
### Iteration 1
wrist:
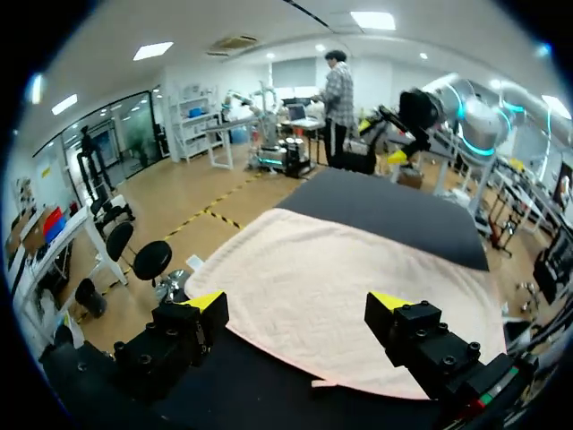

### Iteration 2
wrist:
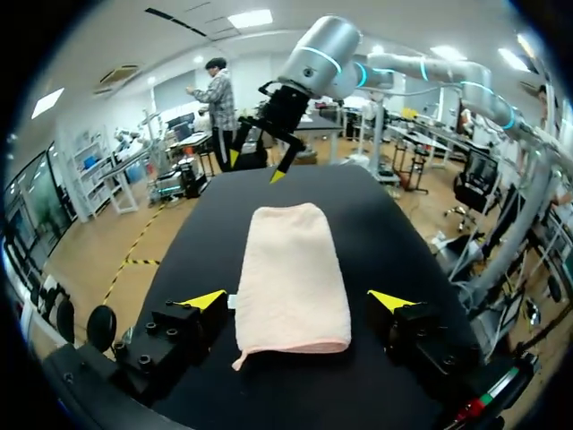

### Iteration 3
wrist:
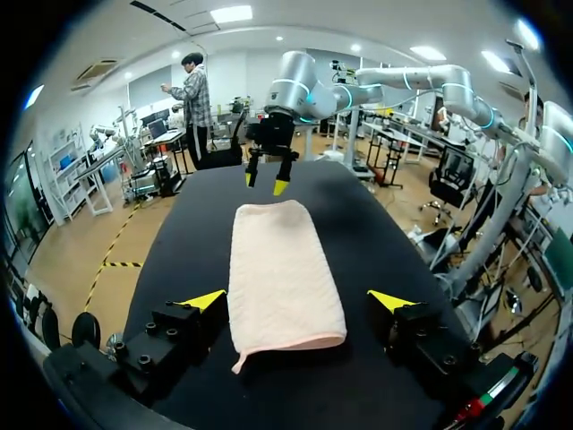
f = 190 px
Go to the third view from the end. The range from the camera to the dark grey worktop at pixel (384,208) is 541 mm.
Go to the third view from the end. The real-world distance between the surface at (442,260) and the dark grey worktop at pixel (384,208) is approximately 245 mm.
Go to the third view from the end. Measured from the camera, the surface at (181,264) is 1287 mm away.
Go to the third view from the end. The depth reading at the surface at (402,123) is 301 mm.
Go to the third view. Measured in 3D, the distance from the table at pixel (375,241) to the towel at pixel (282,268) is 237 mm.
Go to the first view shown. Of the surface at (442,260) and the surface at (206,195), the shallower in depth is the surface at (442,260).
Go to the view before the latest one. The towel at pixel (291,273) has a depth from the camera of 365 mm.
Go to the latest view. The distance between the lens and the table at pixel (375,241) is 433 mm.
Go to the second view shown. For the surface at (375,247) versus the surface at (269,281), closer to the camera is the surface at (269,281).
